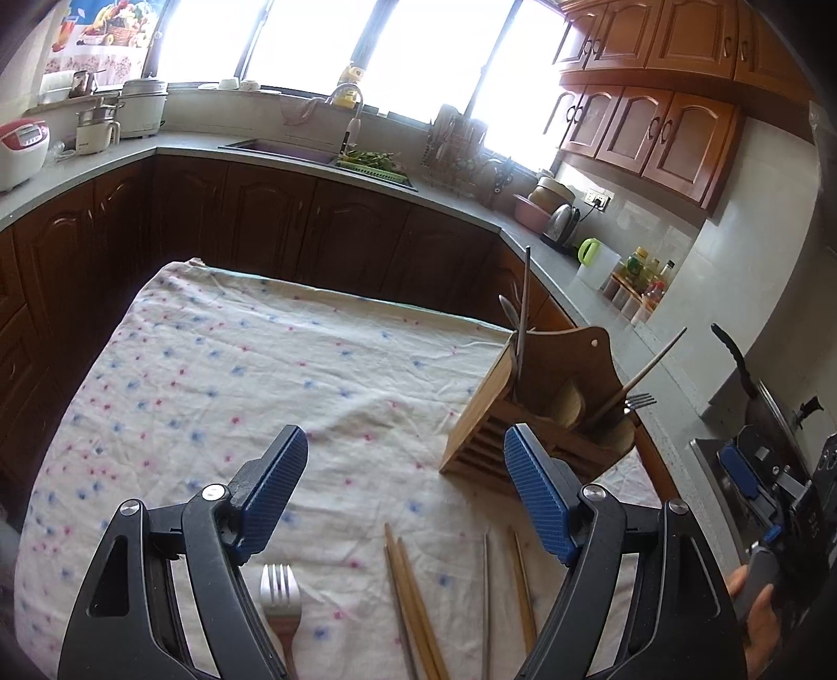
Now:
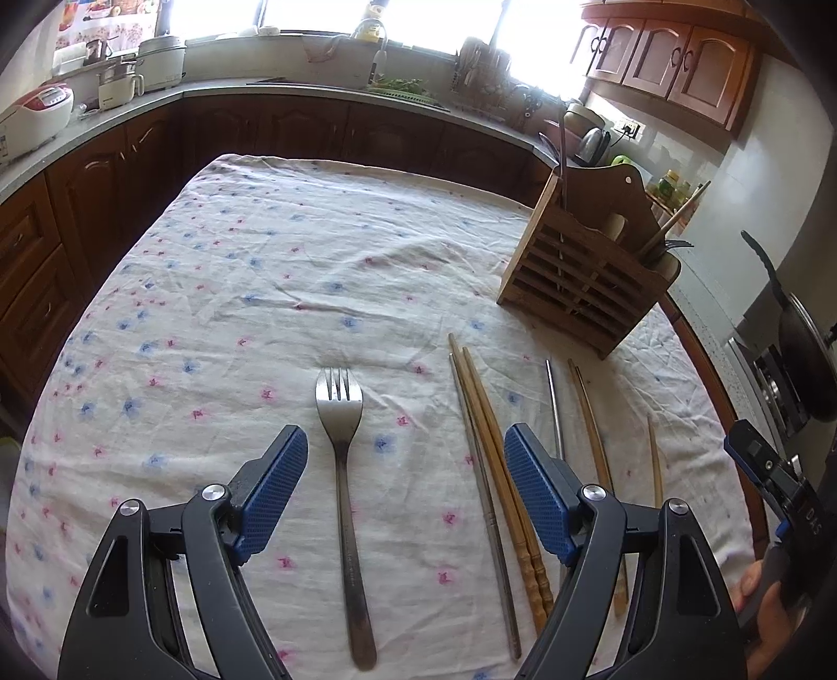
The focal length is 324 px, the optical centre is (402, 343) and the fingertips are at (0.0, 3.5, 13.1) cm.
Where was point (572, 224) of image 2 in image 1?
[521, 415]
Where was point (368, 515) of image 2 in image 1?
out of view
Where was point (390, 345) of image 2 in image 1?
[327, 541]
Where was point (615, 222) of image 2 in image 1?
[570, 400]
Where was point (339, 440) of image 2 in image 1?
[283, 632]
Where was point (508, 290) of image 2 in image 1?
[452, 463]
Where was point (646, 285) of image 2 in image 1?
[597, 461]
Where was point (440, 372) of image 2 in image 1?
[374, 564]
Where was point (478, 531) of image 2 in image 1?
out of view
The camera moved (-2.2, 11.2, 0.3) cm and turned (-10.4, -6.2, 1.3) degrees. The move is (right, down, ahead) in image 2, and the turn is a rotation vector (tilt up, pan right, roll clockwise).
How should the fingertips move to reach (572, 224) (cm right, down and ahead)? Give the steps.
In image 1: (521, 415)
Lens distortion: too large to triangulate
Depth ~ 23.1 cm
Right of the camera ~ 14.2 cm
Down from the camera ~ -9.9 cm
Offset = (right, down, depth) - fingertips = (14.2, -9.9, 23.1) - (0.0, 3.5, 13.1) = (14.2, -13.4, 10.0) cm
Is that point where the fingertips would close? no
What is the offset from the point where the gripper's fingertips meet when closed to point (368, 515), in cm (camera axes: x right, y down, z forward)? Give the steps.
In image 1: out of view, so can't triangulate
Depth ~ 15.6 cm
Right of the camera ~ -1.9 cm
Down from the camera ~ 9.3 cm
Offset = (right, down, depth) - fingertips = (-1.9, 9.3, 15.6) - (0.0, 3.5, 13.1) = (-1.9, 5.8, 2.5) cm
Is that point where the fingertips would close? no
